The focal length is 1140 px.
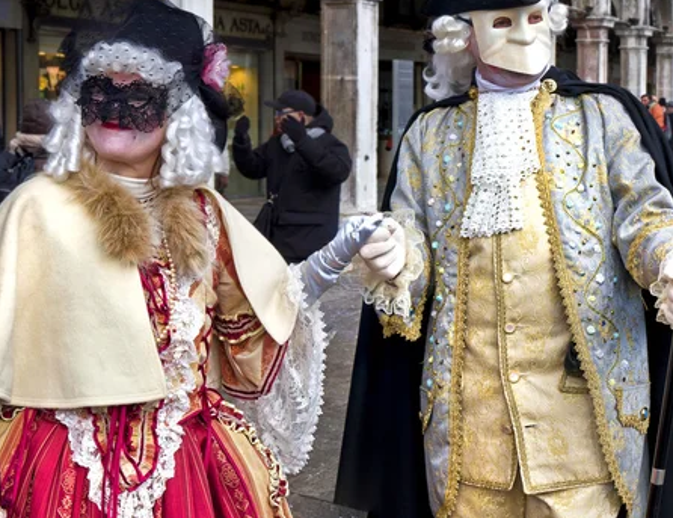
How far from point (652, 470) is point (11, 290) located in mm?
1440

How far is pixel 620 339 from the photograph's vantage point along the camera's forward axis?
2.66m

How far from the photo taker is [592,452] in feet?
8.68

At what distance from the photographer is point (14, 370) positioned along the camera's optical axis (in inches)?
93.4

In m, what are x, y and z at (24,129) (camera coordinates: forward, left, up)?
(6.27, 1.73, 0.72)

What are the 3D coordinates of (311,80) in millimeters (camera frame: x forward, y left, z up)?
(18811, 413, 2949)

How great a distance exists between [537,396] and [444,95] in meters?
0.82

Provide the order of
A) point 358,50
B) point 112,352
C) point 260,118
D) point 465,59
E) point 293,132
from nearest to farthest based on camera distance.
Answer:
point 112,352 < point 465,59 < point 293,132 < point 358,50 < point 260,118

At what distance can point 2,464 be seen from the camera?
247 centimetres

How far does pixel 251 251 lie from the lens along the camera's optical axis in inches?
107

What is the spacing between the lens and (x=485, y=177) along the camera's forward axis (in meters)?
2.70

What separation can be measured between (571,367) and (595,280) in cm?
21

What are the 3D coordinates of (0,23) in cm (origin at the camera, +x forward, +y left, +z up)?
(1212, 360, 252)

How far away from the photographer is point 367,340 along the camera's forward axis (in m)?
2.96

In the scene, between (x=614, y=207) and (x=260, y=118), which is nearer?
(x=614, y=207)

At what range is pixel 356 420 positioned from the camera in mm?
2965

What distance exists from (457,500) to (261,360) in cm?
58

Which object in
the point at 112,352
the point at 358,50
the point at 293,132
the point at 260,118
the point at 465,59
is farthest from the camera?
the point at 260,118

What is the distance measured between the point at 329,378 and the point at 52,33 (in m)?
7.98

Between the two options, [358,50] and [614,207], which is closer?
[614,207]

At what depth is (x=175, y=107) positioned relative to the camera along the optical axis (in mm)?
2550

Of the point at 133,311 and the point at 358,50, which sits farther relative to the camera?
the point at 358,50

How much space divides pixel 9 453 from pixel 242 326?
612 millimetres
